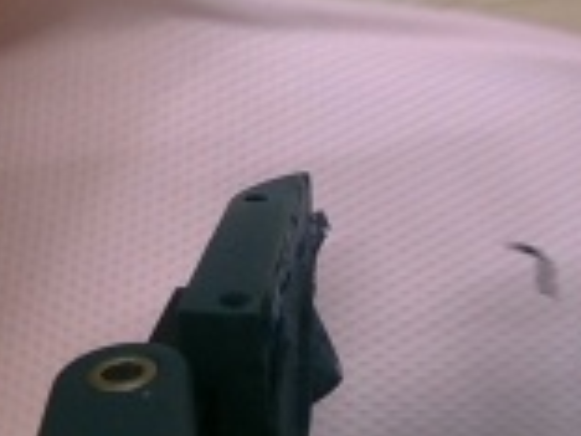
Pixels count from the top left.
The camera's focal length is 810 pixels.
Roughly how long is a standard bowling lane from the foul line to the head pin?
About 18 metres (60 feet)
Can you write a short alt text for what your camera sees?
A dark gripper reaches over a pale pink, dotted surface with a small dark curved strip on it.
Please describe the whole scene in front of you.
My dark gripper comes up from the bottom of the view, with small round holes and a brass-coloured ring on it. Behind it is a pale pink surface covered in a fine dotted pattern, and a small, dark curved strip lies to the right. The picture is rather blurry, and a bit of tan shows at the top right.
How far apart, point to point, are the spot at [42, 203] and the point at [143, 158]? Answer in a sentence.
distance from the spot at [42, 203] to the point at [143, 158] is roughly 1.9cm
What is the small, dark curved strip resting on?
It is resting on a pale pink surface with a fine dotted texture.
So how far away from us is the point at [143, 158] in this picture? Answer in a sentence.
In camera coordinates, the point at [143, 158] has a depth of 15.3cm.
